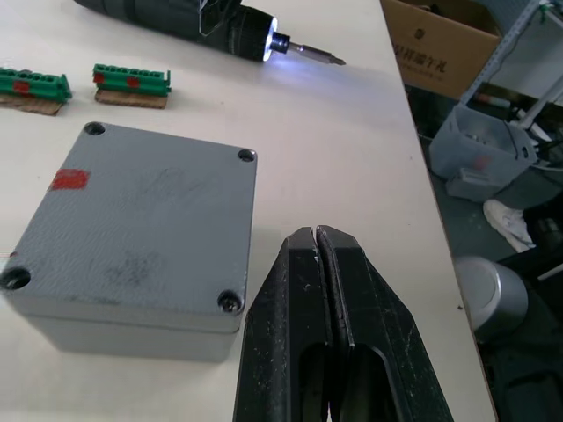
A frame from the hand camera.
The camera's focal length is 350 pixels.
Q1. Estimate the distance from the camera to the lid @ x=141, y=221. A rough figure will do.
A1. 0.12 m, roughly.

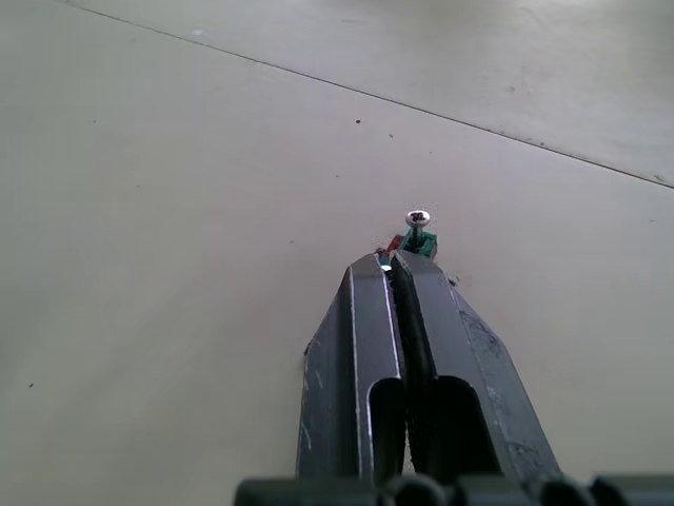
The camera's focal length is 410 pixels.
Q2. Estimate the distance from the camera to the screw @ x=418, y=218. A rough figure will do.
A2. 0.10 m, roughly.

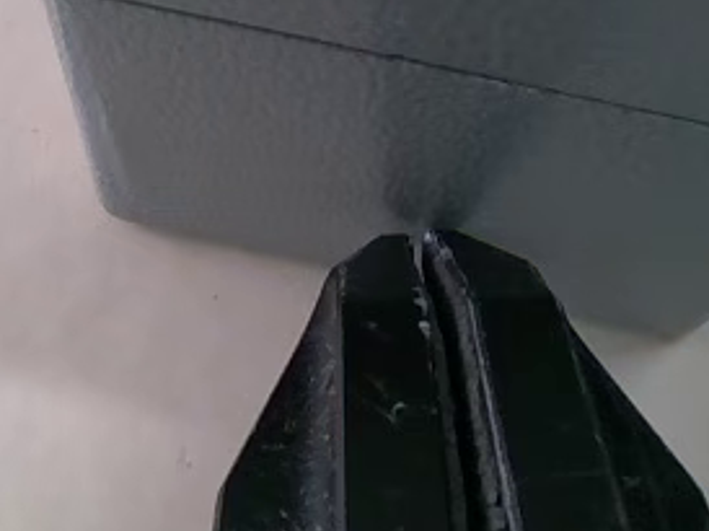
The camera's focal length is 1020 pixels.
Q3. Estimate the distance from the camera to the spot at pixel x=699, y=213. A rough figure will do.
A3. 0.09 m, roughly.

